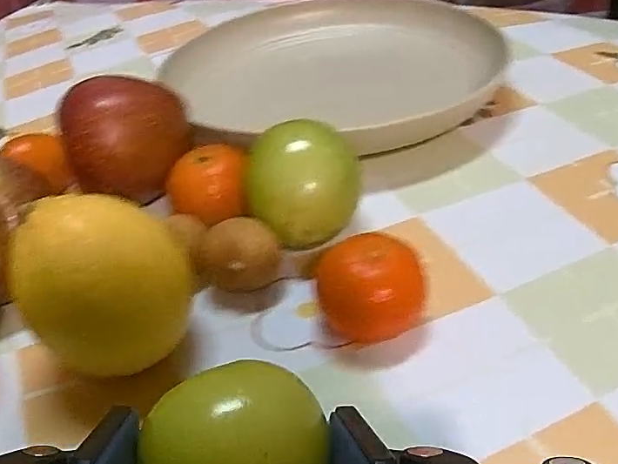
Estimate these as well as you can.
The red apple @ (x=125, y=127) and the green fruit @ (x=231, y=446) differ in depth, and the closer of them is the green fruit.
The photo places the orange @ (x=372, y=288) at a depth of twenty centimetres.
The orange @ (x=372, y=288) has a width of four centimetres.
